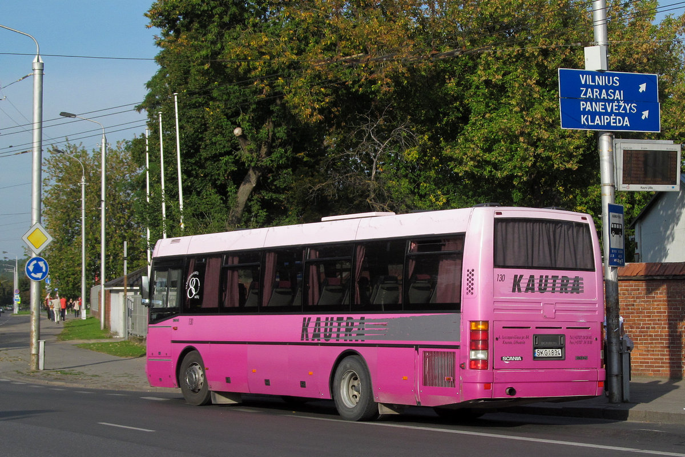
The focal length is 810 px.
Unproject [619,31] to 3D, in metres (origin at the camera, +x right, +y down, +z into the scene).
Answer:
(8.52, -6.06, 24.92)

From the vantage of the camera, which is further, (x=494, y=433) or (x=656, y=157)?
(x=656, y=157)

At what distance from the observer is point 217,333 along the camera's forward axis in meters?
14.5

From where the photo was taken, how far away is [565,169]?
2541 cm

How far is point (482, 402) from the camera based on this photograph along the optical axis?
10.1 meters

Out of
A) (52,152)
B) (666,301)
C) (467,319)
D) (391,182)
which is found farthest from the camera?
(52,152)

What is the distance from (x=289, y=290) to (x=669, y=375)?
27.4ft

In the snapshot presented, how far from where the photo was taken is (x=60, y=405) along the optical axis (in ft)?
47.8

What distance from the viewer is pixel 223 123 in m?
31.9

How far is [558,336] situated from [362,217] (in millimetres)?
3460

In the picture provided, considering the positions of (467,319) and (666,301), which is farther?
(666,301)

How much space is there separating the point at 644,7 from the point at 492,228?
19.3 m

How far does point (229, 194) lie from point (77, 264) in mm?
38750

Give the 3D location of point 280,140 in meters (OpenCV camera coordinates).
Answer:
(-2.45, -3.49, 32.06)

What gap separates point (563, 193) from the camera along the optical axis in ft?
91.5

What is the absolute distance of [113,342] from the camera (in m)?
34.7

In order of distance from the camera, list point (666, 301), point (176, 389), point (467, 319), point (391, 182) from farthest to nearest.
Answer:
point (391, 182) → point (176, 389) → point (666, 301) → point (467, 319)

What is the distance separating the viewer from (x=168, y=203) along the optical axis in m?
31.4

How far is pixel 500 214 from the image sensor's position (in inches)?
413

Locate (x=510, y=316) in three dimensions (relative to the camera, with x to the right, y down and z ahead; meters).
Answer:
(2.12, 1.11, 10.24)

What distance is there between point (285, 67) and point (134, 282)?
20678mm

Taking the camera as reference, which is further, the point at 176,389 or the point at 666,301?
the point at 176,389

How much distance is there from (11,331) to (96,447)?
45.9 metres
